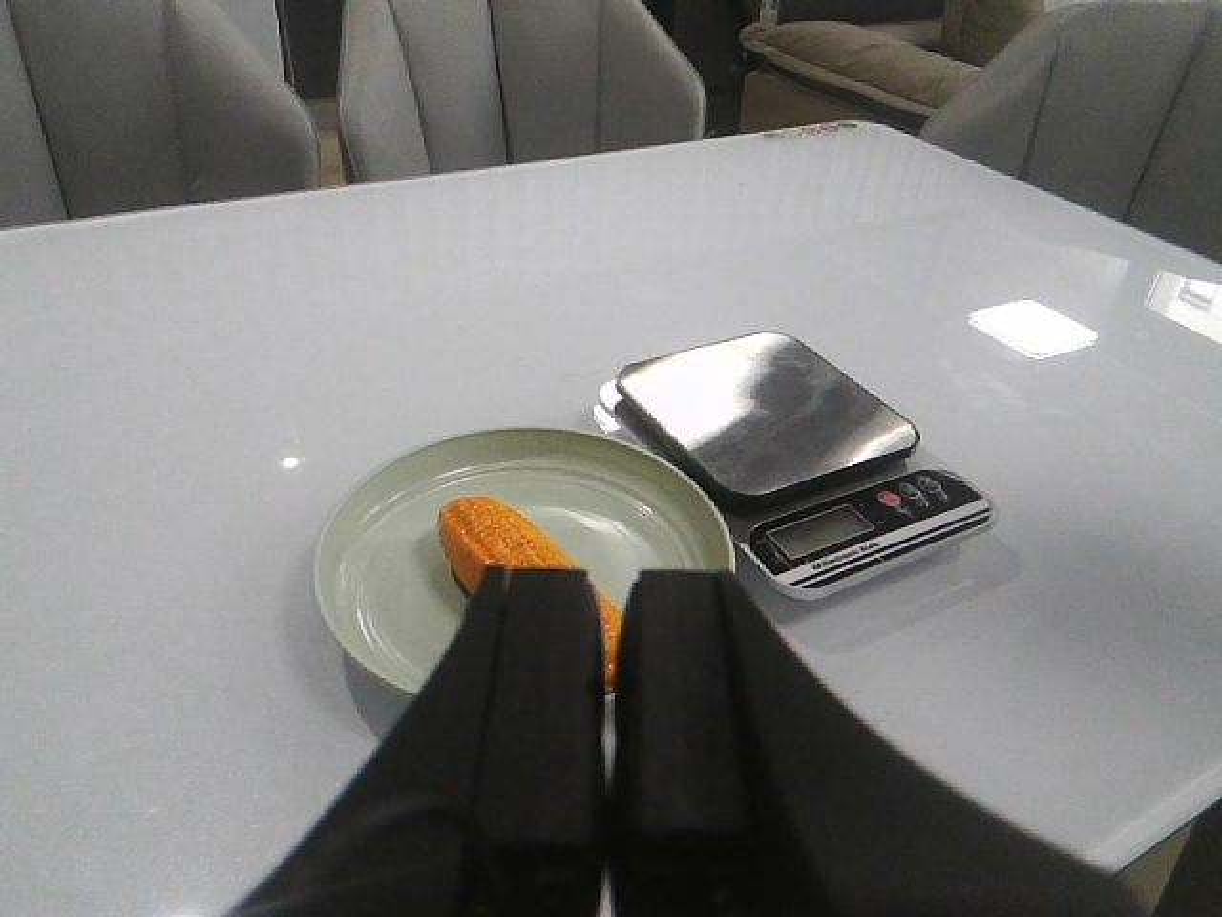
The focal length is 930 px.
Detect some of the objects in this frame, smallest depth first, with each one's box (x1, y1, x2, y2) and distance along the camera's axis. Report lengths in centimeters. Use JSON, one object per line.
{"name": "light green plate", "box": [315, 428, 735, 692], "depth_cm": 44.5}
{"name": "silver digital kitchen scale", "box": [596, 332, 993, 600], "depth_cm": 49.8}
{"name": "gray chair", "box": [0, 0, 319, 227], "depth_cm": 102.3}
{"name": "gray chair", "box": [922, 0, 1222, 260], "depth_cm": 109.2}
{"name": "gray chair", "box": [338, 0, 705, 181], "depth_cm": 117.7}

